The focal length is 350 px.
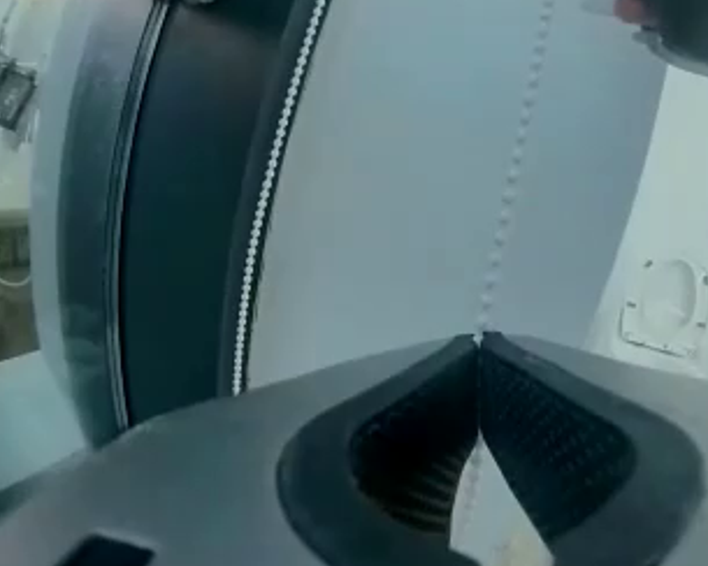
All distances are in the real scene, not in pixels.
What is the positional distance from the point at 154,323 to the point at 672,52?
39.2 centimetres

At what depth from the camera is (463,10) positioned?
169 millimetres

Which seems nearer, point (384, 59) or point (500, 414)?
point (500, 414)

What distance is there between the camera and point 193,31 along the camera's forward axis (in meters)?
0.21

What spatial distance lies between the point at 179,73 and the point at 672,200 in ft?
5.92

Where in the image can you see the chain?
(523, 138)

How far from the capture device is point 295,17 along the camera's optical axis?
0.18 metres

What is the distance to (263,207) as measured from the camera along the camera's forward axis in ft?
0.78

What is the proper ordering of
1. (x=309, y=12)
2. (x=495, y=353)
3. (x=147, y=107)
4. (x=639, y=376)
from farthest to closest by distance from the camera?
(x=147, y=107)
(x=309, y=12)
(x=495, y=353)
(x=639, y=376)

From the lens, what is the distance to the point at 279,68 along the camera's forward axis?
0.636 feet

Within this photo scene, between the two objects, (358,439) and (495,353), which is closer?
(358,439)

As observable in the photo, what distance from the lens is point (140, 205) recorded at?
0.27 m

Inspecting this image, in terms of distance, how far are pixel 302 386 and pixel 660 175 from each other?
5.818 ft

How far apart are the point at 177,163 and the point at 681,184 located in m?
1.82

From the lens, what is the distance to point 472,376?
10.5 cm

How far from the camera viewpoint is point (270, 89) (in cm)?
19.9

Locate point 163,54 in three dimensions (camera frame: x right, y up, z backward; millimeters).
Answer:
(-155, 155, -226)

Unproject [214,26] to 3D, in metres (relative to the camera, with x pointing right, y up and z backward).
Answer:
(-0.107, 0.163, -0.202)
